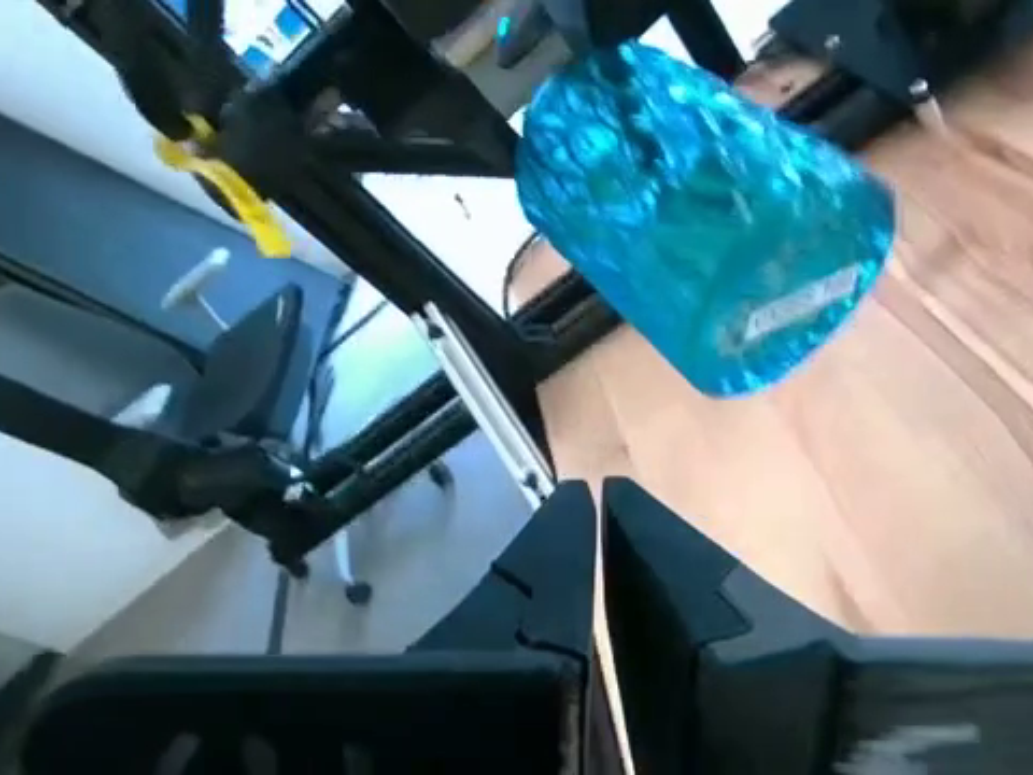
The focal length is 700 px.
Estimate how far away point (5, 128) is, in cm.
264.2
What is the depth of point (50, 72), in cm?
261.5
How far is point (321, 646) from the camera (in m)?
2.008
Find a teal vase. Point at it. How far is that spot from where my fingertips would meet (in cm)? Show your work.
Where the fingertips would meet: at (596, 505), depth ≈ 10.9 cm
Teal vase: at (717, 218), depth ≈ 15.7 cm
Forward = object depth - fingertip depth = 15.7 - 10.9 = 4.8 cm
Right of the fingertips ≈ 3.2 cm
Down from the fingertips ≈ -5.6 cm
Straight-line distance = sqrt(forward^2 + right^2 + down^2) = sqrt(4.8^2 + 3.2^2 + (-5.6)^2) = 8.0 cm
